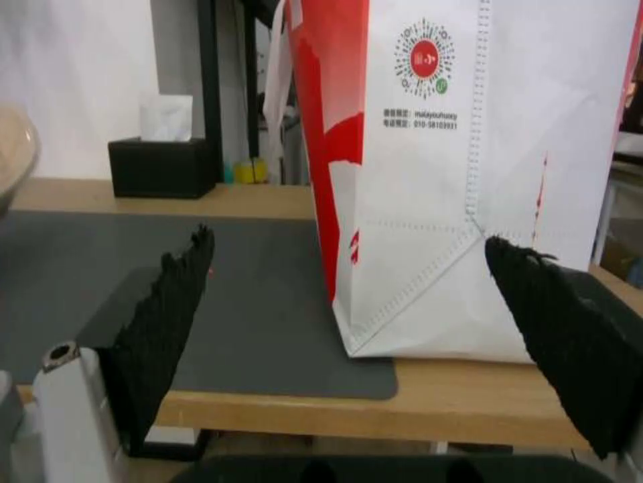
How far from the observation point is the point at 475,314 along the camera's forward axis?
28.3cm

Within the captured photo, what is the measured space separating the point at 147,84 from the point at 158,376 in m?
0.917

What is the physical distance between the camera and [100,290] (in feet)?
1.321

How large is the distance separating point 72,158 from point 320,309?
888 millimetres

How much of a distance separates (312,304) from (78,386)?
0.336 metres

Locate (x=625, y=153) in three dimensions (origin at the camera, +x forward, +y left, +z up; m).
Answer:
(1.232, -1.157, 0.249)

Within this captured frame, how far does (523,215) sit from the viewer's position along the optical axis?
0.263 metres

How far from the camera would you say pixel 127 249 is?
50.2 centimetres

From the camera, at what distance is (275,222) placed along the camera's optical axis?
2.046ft

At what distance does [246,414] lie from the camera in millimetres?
279

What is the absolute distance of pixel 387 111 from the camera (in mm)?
254

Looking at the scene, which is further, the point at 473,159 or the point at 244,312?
the point at 244,312

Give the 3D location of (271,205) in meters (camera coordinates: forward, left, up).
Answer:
(0.718, 0.115, 0.058)

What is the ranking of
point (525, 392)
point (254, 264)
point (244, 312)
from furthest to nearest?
point (254, 264) > point (244, 312) > point (525, 392)

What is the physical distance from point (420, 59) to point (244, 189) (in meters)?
0.647

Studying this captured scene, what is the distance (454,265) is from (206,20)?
899 mm

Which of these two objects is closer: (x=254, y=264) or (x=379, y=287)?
(x=379, y=287)

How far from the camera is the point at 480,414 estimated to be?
268 mm

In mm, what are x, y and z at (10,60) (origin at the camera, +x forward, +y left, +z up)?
(835, 814, 350)

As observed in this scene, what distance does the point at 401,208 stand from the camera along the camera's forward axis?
0.874 feet

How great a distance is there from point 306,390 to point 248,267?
0.710ft

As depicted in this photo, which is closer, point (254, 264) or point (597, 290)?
point (597, 290)

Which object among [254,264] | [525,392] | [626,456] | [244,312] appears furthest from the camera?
[254,264]
